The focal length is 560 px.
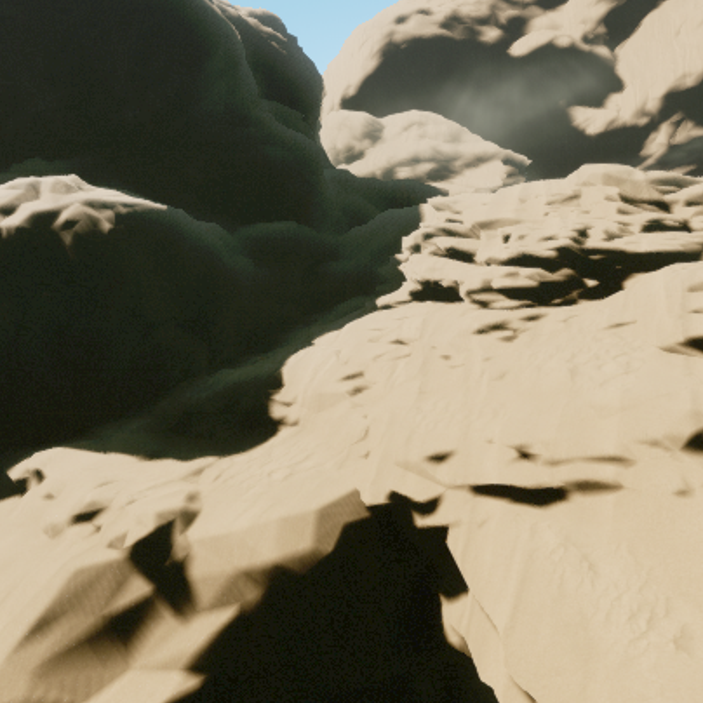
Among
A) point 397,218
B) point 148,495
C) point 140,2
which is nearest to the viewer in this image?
point 148,495

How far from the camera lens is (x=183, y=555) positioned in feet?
31.4

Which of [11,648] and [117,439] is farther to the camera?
[117,439]

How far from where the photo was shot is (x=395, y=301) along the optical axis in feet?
57.7

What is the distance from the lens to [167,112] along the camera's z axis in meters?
28.9

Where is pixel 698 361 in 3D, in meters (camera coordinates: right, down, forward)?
(6.42, 0.19, 10.12)

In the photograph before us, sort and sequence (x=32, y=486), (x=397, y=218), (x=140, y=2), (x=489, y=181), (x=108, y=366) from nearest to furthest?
(x=32, y=486), (x=108, y=366), (x=397, y=218), (x=140, y=2), (x=489, y=181)

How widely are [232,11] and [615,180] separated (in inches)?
1924

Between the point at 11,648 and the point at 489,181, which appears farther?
the point at 489,181

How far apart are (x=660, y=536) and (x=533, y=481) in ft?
6.65

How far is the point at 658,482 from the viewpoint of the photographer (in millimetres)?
7478

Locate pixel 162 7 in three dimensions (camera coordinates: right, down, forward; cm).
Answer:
(-966, -1765, 2925)

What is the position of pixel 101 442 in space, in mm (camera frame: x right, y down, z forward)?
(-5779, 2136, 13038)

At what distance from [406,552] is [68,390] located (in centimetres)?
979

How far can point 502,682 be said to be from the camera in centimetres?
684

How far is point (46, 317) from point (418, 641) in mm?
11538

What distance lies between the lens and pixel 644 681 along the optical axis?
5194 mm

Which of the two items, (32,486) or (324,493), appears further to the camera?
(32,486)

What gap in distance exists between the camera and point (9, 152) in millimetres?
24542

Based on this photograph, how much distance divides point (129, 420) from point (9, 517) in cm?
354

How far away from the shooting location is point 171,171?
27.5 metres

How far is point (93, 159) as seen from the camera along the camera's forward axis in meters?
25.0

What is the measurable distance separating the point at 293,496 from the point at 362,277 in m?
14.1
